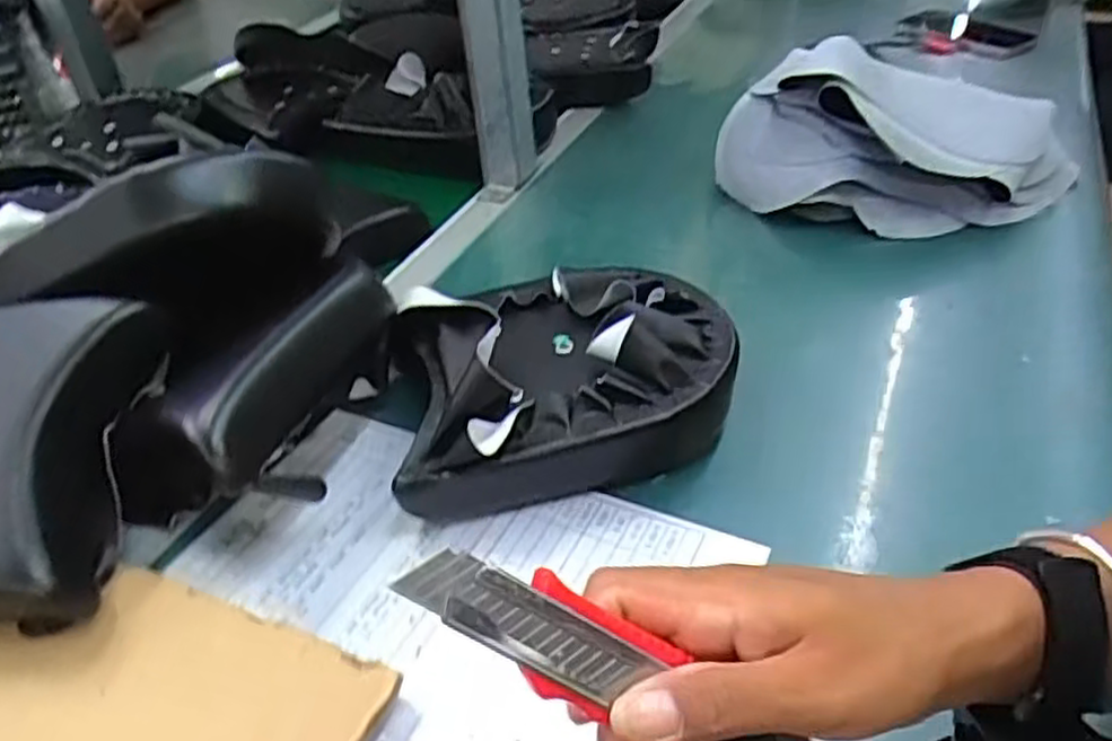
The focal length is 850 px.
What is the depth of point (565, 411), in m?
0.49
